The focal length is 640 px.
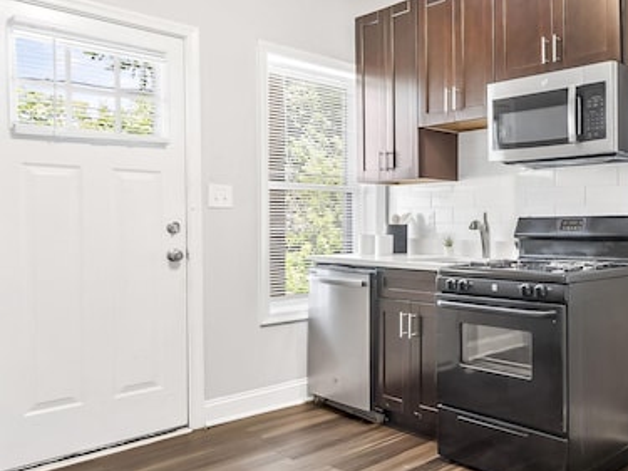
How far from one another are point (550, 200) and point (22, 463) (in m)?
2.89

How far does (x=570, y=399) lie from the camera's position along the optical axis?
240 centimetres

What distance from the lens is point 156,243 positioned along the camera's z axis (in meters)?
3.38

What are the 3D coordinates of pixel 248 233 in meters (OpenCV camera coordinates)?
(-0.37, -0.01, 3.76)

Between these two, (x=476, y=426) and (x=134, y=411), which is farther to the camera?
(x=134, y=411)

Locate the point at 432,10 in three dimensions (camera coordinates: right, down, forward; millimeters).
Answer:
(686, -1280, 3695)

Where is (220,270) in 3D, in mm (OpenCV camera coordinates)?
(-514, 199, 3620)

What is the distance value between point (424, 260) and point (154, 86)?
168 cm

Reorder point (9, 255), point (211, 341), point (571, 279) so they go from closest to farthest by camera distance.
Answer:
point (571, 279) → point (9, 255) → point (211, 341)

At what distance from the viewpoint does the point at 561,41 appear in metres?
3.03

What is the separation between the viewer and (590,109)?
2833 mm

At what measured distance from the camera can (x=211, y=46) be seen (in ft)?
11.9

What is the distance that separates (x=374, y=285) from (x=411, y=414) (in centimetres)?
72

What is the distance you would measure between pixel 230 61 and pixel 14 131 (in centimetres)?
123

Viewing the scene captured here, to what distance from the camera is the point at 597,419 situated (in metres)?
2.51

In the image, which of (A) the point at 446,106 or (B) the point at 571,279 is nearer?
(B) the point at 571,279

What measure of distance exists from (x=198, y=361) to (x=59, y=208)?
3.45 feet

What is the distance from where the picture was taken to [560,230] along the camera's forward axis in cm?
328

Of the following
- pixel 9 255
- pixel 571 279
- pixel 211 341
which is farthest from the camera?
pixel 211 341

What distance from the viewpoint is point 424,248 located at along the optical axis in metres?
4.14

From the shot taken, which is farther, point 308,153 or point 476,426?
point 308,153

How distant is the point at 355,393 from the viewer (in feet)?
11.8

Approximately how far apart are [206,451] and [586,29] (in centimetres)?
270
